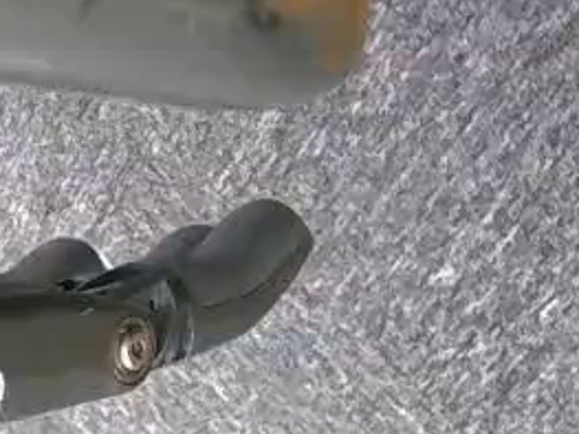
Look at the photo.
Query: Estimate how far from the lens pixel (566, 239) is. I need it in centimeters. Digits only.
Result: 60.4
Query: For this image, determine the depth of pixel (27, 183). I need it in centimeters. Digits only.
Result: 86.6
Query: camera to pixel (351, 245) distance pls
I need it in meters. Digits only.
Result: 0.681
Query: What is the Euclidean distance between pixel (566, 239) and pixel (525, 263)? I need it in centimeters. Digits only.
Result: 2.8
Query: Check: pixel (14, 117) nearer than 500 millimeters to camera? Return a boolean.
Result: False
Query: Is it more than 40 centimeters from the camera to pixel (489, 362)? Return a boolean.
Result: True
